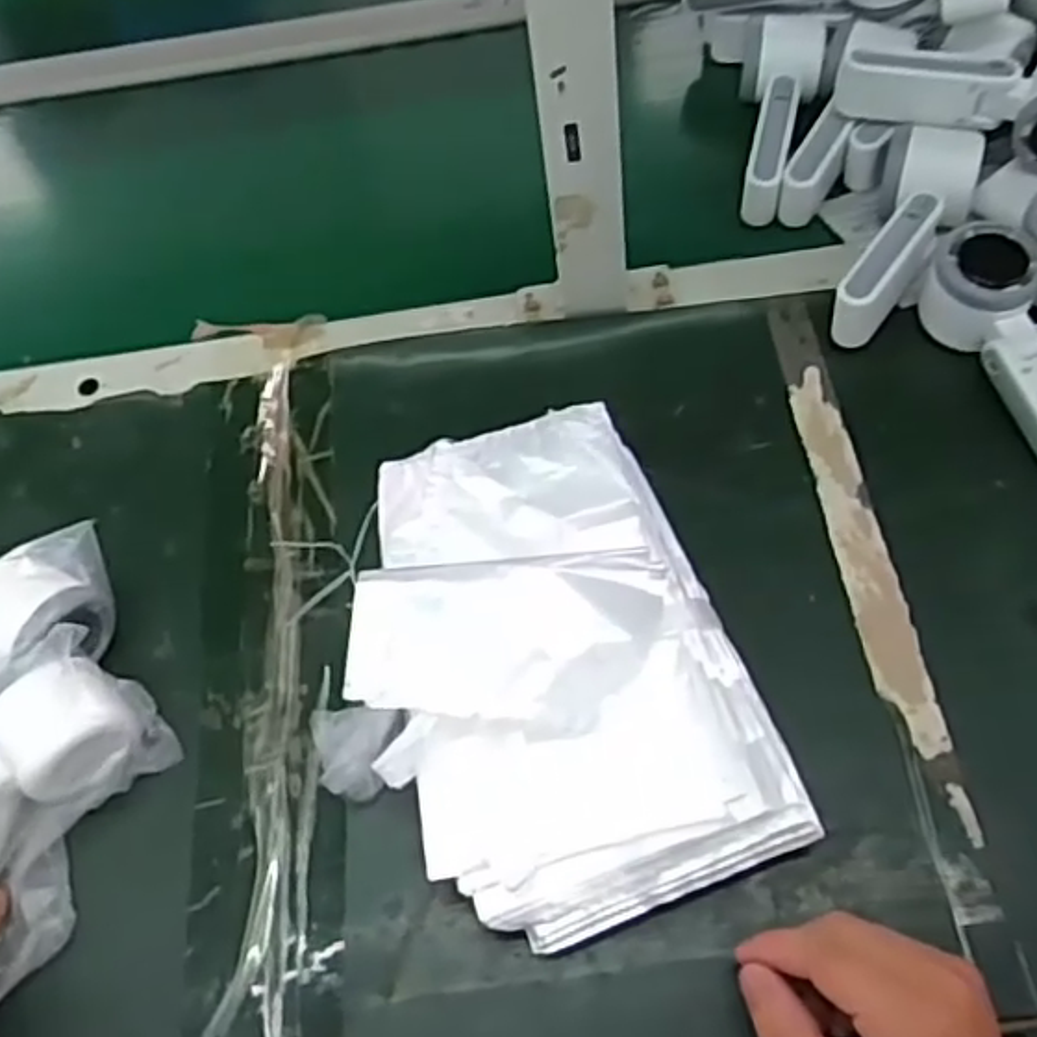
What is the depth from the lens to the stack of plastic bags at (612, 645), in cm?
49.6
